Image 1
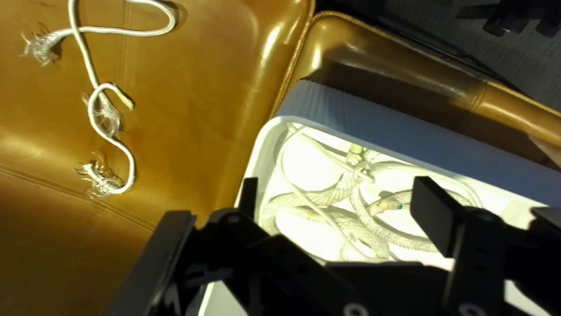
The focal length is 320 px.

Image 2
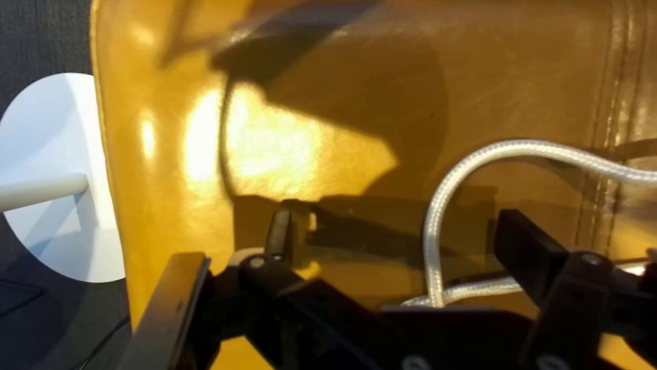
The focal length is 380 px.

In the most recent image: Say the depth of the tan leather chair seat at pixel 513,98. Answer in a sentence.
From the lens, the tan leather chair seat at pixel 513,98 is about 0.153 metres away.

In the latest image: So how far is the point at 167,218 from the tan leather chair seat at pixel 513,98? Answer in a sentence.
The point at 167,218 and the tan leather chair seat at pixel 513,98 are 0.167 metres apart.

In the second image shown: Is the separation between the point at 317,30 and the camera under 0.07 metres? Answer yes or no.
No

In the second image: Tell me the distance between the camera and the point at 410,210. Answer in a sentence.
In camera coordinates, the point at 410,210 has a depth of 0.167 metres.

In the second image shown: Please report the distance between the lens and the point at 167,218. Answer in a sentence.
From the lens, the point at 167,218 is about 0.187 metres away.

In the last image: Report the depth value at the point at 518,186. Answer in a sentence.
The point at 518,186 appears at a camera distance of 0.157 metres.

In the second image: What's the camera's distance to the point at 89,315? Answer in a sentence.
In camera coordinates, the point at 89,315 has a depth of 1.192 metres.

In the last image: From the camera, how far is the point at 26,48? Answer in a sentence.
The distance between the camera and the point at 26,48 comes out to 1.077 metres.

